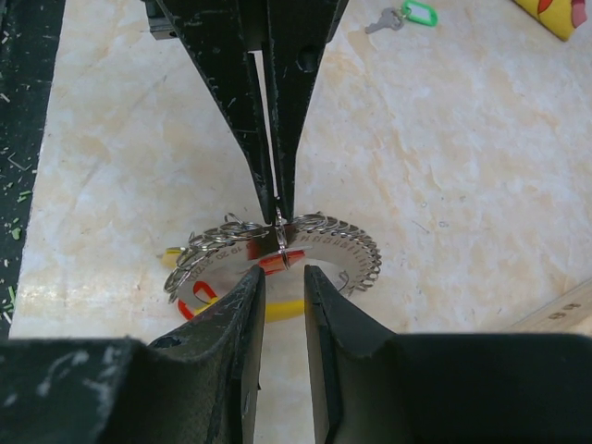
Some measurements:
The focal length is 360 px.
greater camera distance (the spot at pixel (181, 47), the spot at pixel (162, 27)):
the spot at pixel (181, 47)
the spot at pixel (106, 30) distance to camera:
26.1 centimetres
nearer of the spot at pixel (399, 85) and the spot at pixel (43, 157):
the spot at pixel (43, 157)
